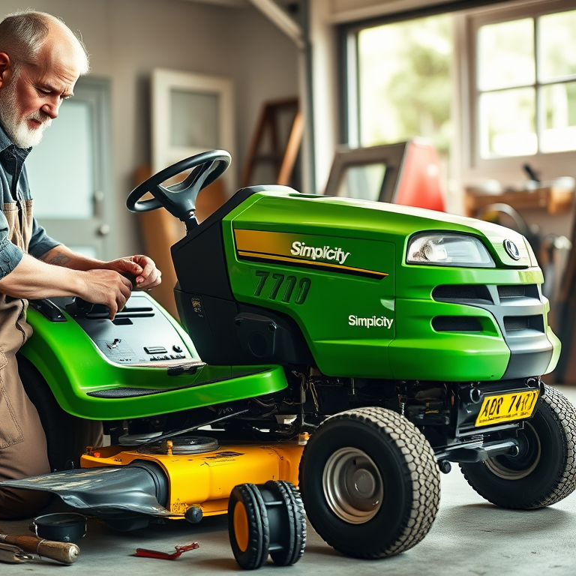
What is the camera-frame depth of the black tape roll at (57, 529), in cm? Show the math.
Opposite edges: (29, 527), (86, 527)
Physical size across the view ≈ 12.5 cm
Apparent size = 86 - 29 = 57 px
Focal length ≈ 950 px
Distance = focal length × physical size / apparent size = 950 × 12.5 / 57 = 208.3 cm
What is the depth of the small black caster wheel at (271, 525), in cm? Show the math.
Opposite edges: (278, 480), (278, 565)
Physical size across the view ≈ 17.1 cm
Apparent size = 565 - 480 = 85 px
Distance = focal length × physical size / apparent size = 950 × 17.1 / 85 = 191.1 cm
